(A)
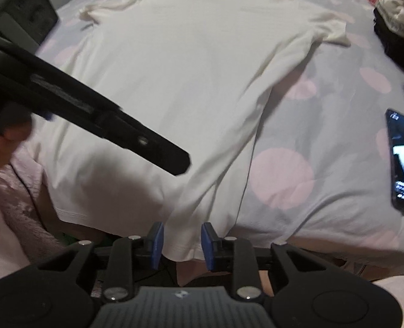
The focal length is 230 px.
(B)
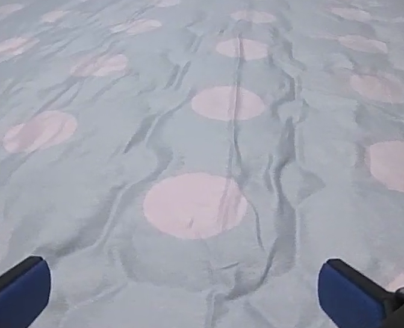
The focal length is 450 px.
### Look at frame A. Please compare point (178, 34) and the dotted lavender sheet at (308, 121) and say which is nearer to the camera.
The dotted lavender sheet at (308, 121)

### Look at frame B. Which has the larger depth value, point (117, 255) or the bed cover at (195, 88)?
The bed cover at (195, 88)

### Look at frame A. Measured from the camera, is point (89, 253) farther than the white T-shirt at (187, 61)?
No

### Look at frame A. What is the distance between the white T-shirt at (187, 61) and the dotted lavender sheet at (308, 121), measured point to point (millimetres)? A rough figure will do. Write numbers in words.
Two hundred six millimetres

